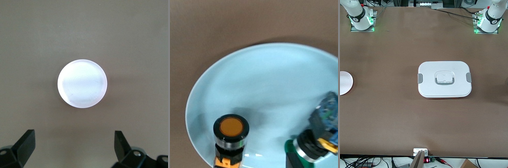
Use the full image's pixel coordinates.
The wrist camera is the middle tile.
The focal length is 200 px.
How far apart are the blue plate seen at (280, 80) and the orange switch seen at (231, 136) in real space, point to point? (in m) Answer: 0.070 m
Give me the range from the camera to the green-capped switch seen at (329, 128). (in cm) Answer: 17.9 cm
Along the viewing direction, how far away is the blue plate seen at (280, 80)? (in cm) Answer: 19.1 cm
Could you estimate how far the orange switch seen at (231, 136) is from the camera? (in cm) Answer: 18.1 cm
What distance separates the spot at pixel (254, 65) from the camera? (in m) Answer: 0.183 m
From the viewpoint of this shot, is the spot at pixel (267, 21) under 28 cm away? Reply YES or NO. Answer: YES
